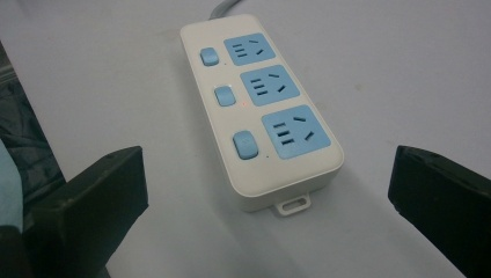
- the blue switch near 244,141 depth: 15.0 cm
- the power strip near 280,151 depth: 14.7 cm
- point-to-point distance the power strip near 280,151–the blue switch near 244,141: 2.2 cm
- the blue switch near 244,141 width across: 1.1 cm
- the power strip near 280,151 real width: 6.8 cm
